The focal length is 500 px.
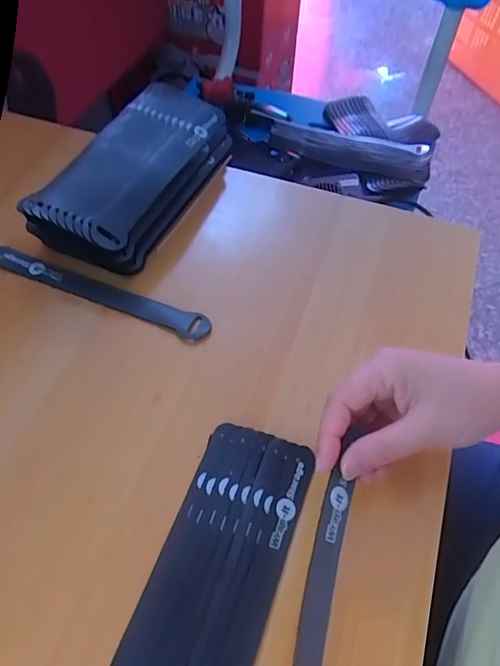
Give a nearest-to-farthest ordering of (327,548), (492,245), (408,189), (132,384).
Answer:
1. (327,548)
2. (132,384)
3. (408,189)
4. (492,245)

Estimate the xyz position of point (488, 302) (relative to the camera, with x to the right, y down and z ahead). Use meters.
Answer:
(0.530, -0.068, 1.099)

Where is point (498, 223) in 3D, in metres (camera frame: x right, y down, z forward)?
(0.673, -0.296, 1.339)

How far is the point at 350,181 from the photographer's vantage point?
610 millimetres

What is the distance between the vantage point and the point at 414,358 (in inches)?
11.30

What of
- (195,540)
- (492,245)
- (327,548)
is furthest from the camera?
(492,245)

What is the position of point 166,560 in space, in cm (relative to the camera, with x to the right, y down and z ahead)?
(-5.1, 13.8, 30.1)

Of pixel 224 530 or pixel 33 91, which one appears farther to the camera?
pixel 33 91

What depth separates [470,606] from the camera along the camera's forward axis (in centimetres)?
31.9

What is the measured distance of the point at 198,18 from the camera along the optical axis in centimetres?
132.6

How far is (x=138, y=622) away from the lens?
0.283 metres

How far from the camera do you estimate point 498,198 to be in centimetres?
146.4

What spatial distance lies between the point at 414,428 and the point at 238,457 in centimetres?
11.7

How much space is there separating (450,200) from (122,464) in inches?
52.88

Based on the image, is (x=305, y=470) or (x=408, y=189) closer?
(x=305, y=470)

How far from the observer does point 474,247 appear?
1.565 ft

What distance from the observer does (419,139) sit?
27.59 inches

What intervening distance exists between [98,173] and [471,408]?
35.4cm

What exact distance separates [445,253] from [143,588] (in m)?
0.390

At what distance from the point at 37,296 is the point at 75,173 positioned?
113 mm

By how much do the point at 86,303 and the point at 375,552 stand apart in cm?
31.4

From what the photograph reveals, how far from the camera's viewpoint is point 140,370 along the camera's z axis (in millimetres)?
381
